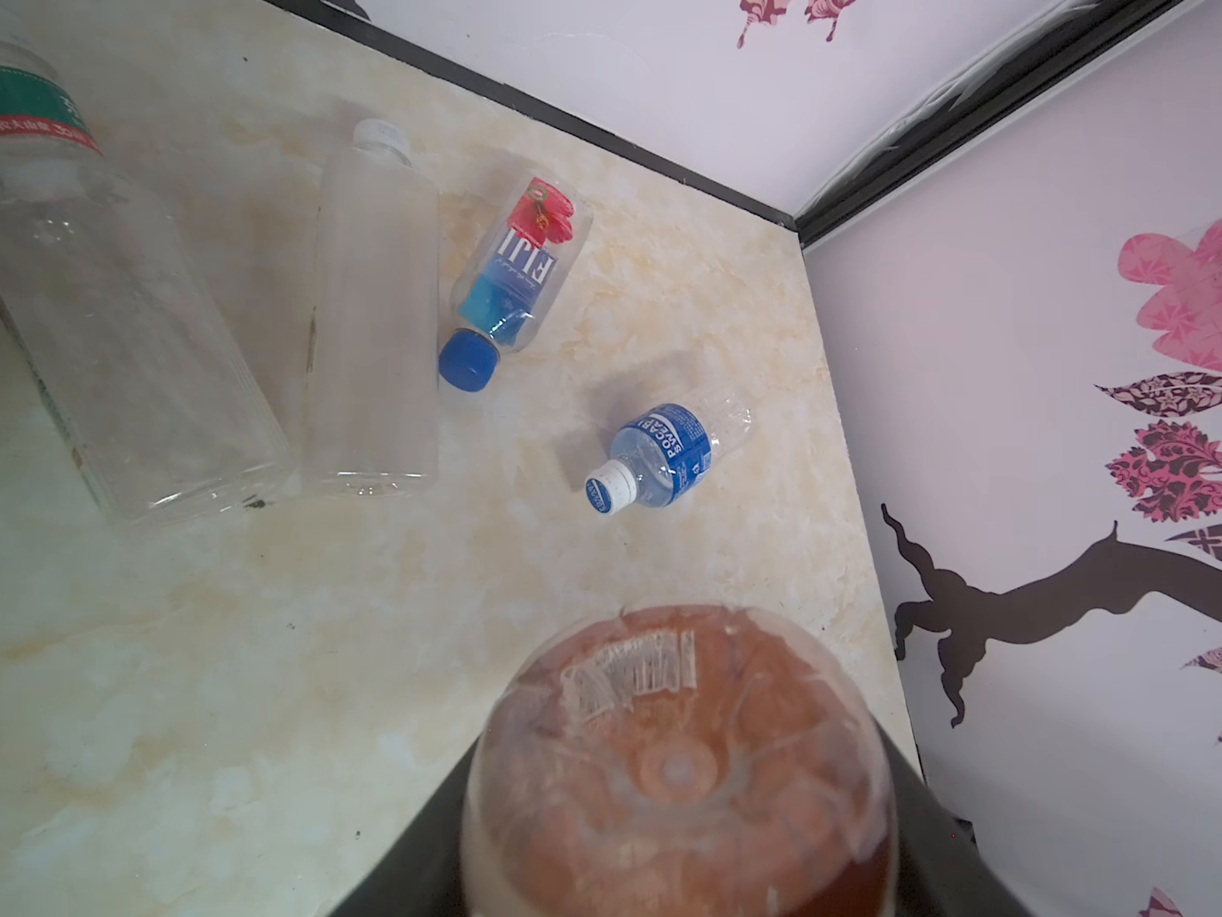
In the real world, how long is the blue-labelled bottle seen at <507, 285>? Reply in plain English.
I'd guess 0.156 m.
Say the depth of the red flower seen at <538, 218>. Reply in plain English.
I'd estimate 0.346 m.
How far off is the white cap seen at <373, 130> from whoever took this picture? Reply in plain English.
Somewhere near 0.301 m.
